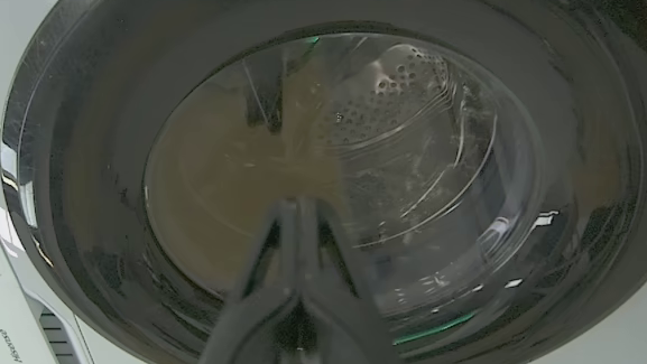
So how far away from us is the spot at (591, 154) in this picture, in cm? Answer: Approximately 38.8 cm.
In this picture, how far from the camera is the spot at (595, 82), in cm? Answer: The depth is 34.7 cm.
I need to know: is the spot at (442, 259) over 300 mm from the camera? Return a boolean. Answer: True
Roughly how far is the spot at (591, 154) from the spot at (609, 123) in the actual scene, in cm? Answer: Straight line: 2.8 cm.
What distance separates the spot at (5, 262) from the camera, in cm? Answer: Approximately 47.6 cm.
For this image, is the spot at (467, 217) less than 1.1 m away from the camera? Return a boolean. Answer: True
